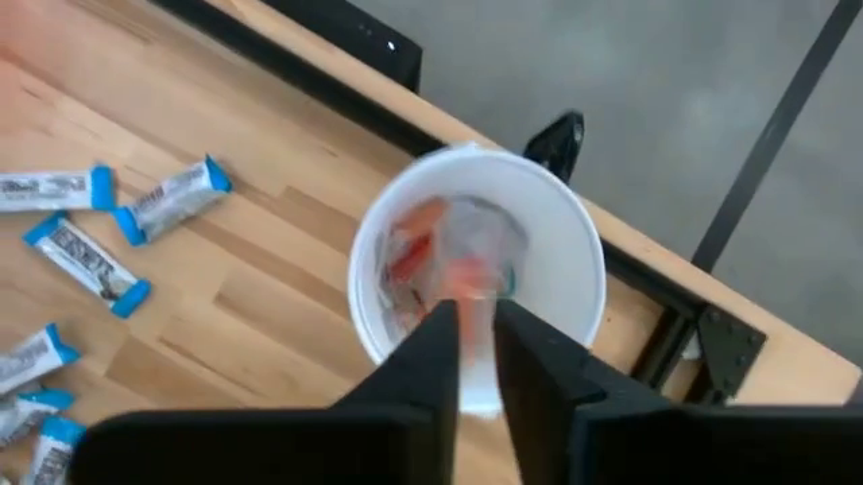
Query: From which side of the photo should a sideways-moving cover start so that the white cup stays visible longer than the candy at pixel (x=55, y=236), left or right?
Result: left
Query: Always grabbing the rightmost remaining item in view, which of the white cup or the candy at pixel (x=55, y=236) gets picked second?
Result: the candy
